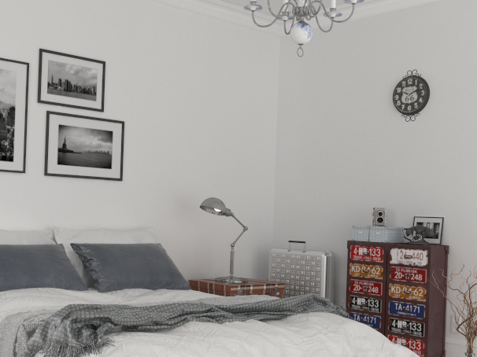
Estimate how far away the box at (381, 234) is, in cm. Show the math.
Edges: (352, 233), (403, 235)
True size ≈ 42.7 cm
Apparent size = sqrt((403 - 352)^2 + (235 - 233)^2) = 51 px
Focal length ≈ 700 px
Distance = focal length * true size / apparent size = 700 * 42.7 / 51 = 586.1 cm
